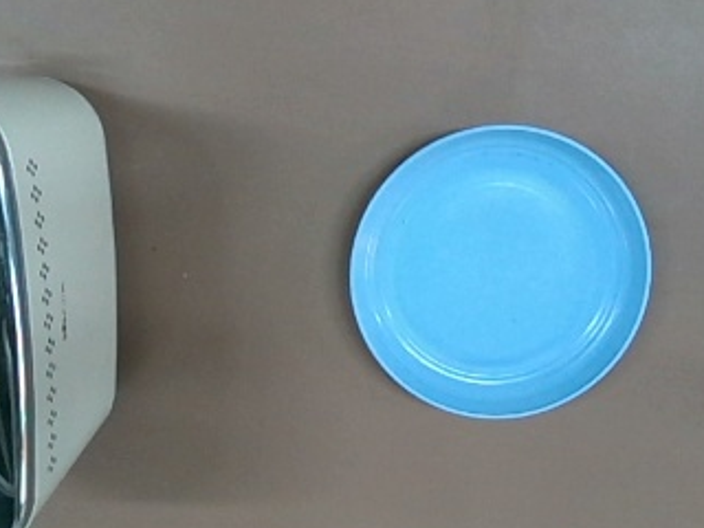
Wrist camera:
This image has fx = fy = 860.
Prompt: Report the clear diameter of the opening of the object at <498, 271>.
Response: approximately 18.6 centimetres

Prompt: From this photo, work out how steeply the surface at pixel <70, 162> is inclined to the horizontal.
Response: approximately 90 degrees

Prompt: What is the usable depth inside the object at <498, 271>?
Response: approximately 1.5 centimetres

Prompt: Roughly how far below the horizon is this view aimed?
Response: approximately 78 degrees

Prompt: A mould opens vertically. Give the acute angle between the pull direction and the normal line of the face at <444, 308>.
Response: approximately 1 degree

